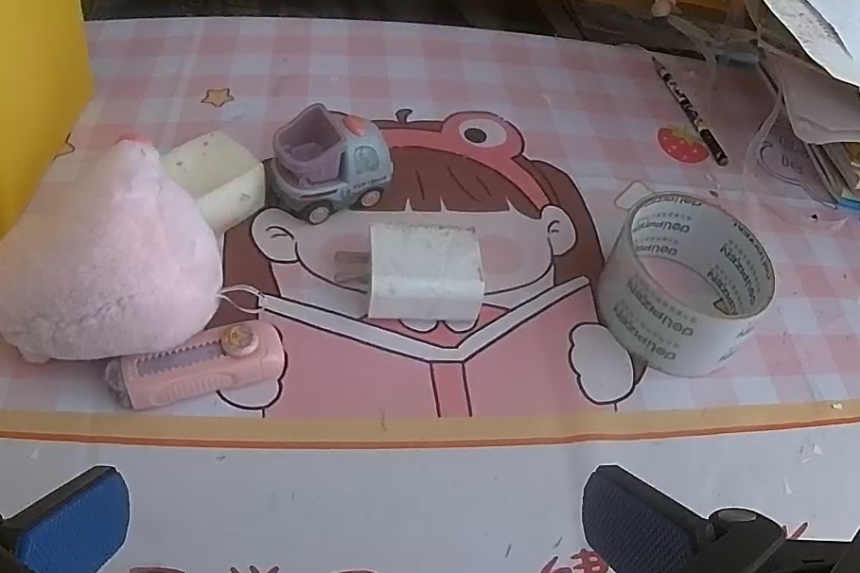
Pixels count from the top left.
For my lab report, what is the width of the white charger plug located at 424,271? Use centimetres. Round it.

5 centimetres

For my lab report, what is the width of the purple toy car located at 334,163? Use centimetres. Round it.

6 centimetres

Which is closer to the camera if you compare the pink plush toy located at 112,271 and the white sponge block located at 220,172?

the pink plush toy

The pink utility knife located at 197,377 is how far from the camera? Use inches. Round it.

11 inches

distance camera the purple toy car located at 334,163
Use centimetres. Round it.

34 centimetres

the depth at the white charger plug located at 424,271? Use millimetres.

308 millimetres

